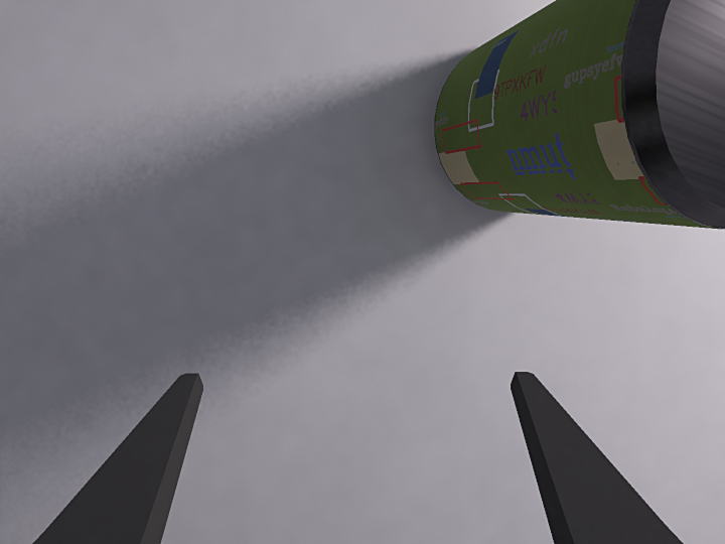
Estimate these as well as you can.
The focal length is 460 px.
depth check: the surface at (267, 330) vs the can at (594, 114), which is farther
The surface at (267, 330).
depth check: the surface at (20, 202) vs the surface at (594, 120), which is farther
The surface at (20, 202).
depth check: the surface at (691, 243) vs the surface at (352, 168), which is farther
The surface at (691, 243).
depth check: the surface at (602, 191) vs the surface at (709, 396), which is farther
The surface at (709, 396).
